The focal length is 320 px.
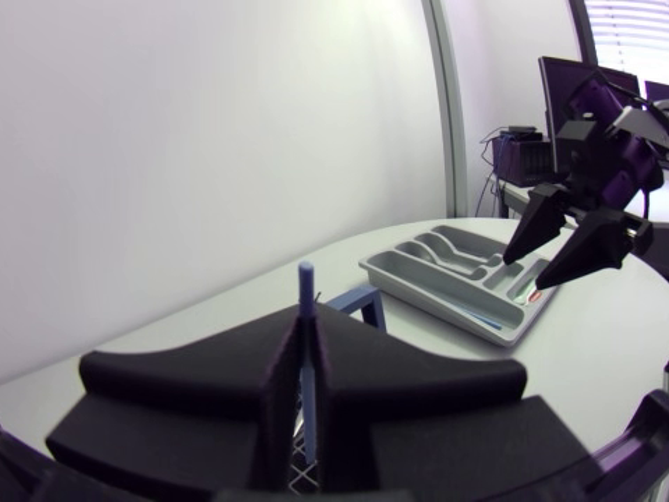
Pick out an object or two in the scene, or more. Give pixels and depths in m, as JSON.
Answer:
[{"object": "organizer", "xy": [446, 272], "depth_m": 0.567}]

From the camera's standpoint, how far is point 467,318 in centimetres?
44.9

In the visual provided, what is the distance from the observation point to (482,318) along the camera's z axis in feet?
1.628

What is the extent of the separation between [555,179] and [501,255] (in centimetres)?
94.4

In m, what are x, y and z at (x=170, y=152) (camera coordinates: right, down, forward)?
(-0.351, -0.208, 0.590)

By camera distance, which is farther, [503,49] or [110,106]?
[503,49]

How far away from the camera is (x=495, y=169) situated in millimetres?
1345

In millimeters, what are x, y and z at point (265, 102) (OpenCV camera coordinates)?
(-170, -370, 714)

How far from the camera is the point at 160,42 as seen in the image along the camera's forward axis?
0.499 m

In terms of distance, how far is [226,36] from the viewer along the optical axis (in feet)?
1.952

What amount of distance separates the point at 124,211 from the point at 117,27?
0.408m

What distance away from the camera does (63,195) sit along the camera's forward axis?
1.469 ft

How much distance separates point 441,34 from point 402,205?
24.89 inches

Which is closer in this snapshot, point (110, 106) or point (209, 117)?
point (110, 106)

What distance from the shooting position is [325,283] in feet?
2.318

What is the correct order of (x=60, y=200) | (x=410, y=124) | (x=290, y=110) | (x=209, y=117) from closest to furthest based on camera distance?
(x=60, y=200), (x=209, y=117), (x=290, y=110), (x=410, y=124)

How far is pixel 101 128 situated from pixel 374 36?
0.899 m

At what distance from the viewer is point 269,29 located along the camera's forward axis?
0.663 m
